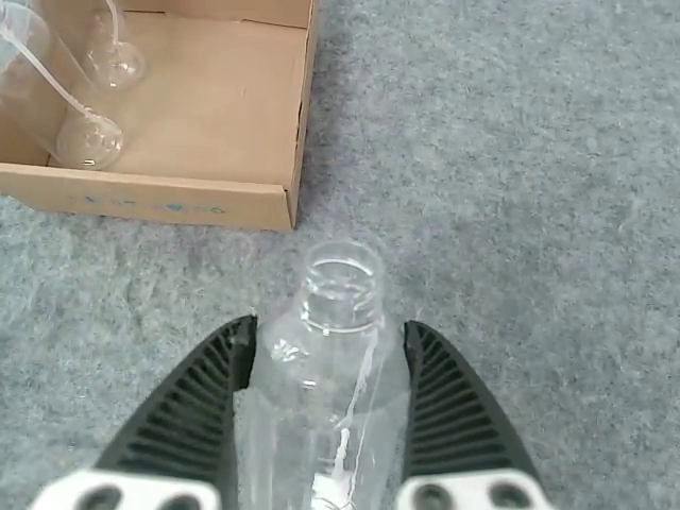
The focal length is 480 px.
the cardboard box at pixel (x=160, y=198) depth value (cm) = 24.1
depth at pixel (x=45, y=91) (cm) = 26.8
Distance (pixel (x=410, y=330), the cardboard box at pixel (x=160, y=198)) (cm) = 16.5
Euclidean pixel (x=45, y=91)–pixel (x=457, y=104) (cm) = 24.6
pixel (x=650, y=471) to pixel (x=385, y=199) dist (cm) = 20.3
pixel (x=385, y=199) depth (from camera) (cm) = 29.3
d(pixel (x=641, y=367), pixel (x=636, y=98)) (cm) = 17.9
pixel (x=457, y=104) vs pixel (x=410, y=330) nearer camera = pixel (x=410, y=330)
